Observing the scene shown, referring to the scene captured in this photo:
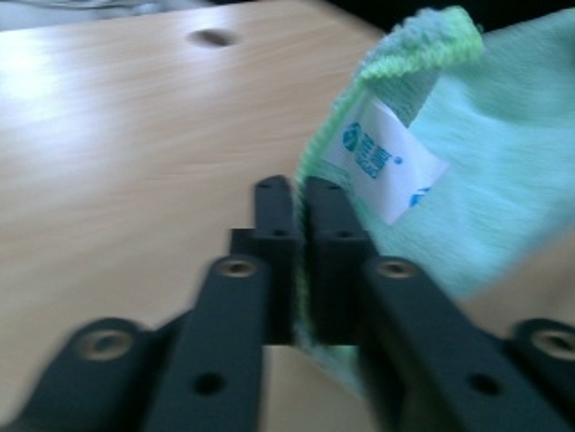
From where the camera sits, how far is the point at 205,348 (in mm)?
57

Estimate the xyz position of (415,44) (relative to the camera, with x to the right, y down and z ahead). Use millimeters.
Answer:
(37, -50, 115)

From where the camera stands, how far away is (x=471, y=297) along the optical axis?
0.25 meters

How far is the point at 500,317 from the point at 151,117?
290 mm

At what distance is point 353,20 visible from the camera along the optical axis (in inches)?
21.92

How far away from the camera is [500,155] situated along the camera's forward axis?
0.626ft

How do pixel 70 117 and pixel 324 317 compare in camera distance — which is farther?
pixel 70 117

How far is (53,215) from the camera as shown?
0.23 m

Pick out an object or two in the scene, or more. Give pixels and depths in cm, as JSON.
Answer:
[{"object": "white label", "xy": [383, 162], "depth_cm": 13.7}]

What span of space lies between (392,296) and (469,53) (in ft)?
0.26

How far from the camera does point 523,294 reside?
0.856 feet

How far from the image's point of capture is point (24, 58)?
0.34 metres

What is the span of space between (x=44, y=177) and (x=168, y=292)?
123 millimetres

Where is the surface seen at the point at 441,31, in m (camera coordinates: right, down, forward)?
(0.044, -0.052, 0.112)

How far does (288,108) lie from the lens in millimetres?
362

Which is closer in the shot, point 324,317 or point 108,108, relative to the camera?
point 324,317

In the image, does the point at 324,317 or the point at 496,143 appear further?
the point at 496,143

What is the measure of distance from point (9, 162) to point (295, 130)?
0.709ft
